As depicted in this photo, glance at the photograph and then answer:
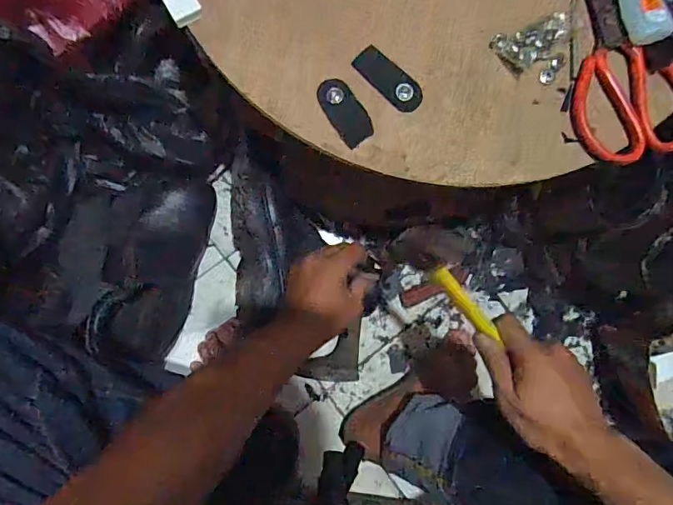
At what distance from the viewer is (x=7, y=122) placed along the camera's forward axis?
0.538 metres

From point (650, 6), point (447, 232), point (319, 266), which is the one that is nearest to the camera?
point (650, 6)

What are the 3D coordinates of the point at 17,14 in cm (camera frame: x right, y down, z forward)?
(-35.4, -26.4, 51.7)

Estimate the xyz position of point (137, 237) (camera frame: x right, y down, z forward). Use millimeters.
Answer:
(-266, -20, 625)

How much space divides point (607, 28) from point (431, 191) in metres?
0.328

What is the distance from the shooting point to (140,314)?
621mm

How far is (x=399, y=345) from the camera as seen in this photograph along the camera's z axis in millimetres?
700

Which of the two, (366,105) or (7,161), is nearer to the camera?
(366,105)

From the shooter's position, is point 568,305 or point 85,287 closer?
point 85,287

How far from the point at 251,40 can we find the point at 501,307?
529 mm

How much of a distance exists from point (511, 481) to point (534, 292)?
1.068ft

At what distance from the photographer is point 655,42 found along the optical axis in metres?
0.385

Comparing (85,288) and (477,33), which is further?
(85,288)

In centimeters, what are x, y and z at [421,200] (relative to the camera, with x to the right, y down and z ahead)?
(12.6, -7.7, 69.5)

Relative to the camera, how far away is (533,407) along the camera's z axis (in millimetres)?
396

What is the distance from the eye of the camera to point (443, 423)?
53.8cm

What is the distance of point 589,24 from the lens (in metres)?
0.390

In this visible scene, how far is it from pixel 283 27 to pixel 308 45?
25 millimetres

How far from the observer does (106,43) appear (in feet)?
1.891

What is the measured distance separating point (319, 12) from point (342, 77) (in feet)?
0.187

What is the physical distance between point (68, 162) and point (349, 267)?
1.260 feet

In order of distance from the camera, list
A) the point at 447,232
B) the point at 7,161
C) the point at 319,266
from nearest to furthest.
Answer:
the point at 319,266, the point at 7,161, the point at 447,232

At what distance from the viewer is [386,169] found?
38.0 cm
